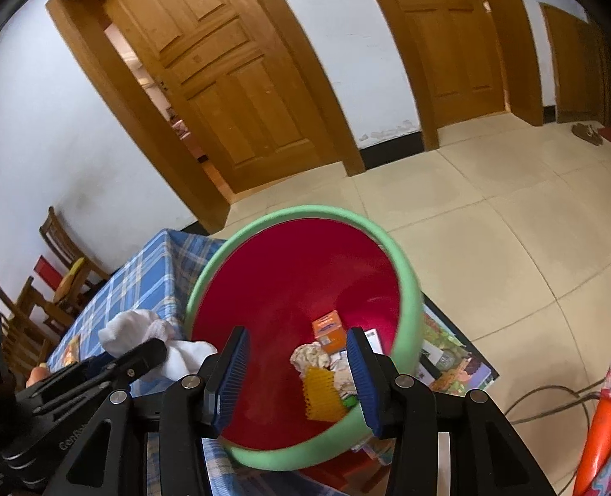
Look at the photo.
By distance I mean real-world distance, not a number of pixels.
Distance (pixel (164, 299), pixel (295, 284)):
173 mm
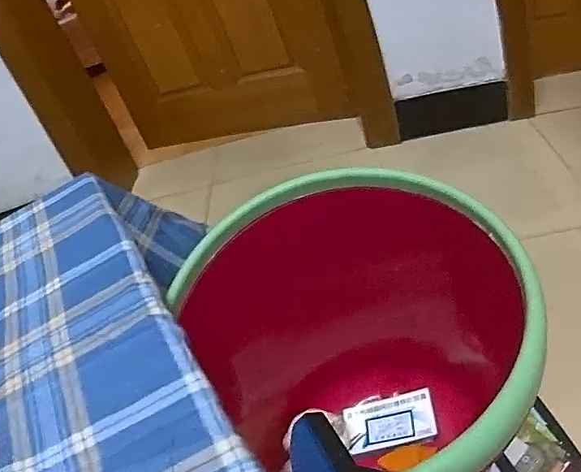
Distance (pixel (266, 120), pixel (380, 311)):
1302 mm
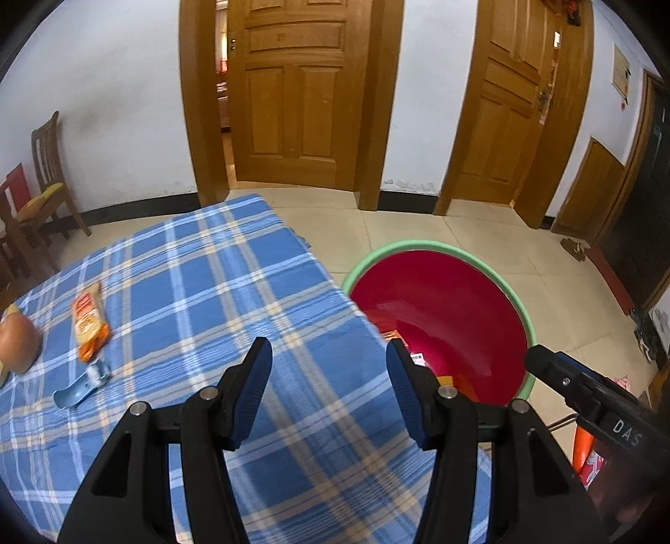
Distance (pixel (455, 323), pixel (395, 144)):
1028 mm
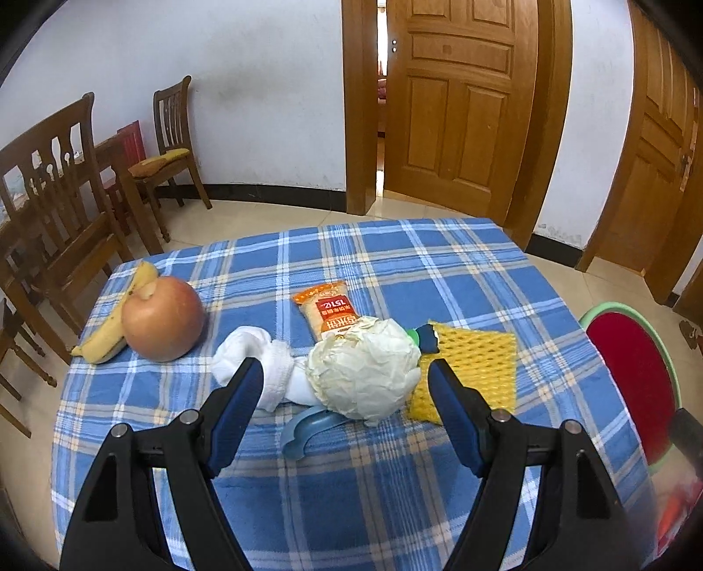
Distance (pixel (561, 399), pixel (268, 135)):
1548 mm
